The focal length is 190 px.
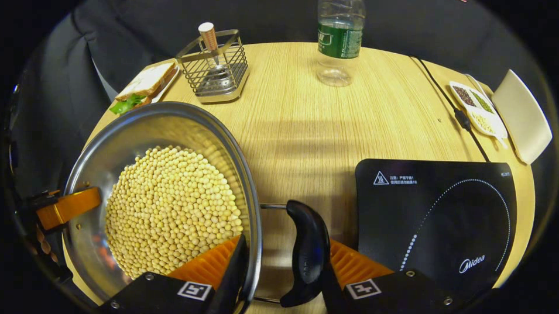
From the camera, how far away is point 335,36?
231mm

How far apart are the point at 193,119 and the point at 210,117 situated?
0.030m

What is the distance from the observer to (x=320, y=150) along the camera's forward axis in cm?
24.5

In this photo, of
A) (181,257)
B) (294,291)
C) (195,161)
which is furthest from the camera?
(195,161)

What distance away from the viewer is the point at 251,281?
0.088 metres

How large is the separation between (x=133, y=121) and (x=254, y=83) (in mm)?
238

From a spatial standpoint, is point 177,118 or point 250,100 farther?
point 250,100

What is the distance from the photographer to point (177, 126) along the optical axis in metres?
0.191

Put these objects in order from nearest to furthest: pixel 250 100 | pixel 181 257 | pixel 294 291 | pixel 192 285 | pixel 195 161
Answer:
pixel 192 285 → pixel 294 291 → pixel 181 257 → pixel 195 161 → pixel 250 100

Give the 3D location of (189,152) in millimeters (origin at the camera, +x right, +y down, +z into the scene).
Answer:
(-109, -8, 216)

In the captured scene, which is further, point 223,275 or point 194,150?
point 194,150

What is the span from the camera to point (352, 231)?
0.185 metres

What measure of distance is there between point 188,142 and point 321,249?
0.186 metres

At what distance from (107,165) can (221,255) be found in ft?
0.783

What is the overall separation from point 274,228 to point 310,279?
109 mm

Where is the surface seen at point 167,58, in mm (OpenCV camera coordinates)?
(-378, -399, 503)

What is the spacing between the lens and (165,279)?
2.42 inches

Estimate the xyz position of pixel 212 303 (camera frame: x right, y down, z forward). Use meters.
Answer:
(-0.028, 0.070, 0.055)

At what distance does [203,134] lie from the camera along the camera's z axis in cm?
17.9

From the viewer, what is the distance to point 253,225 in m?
0.107

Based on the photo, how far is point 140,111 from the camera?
0.184 metres
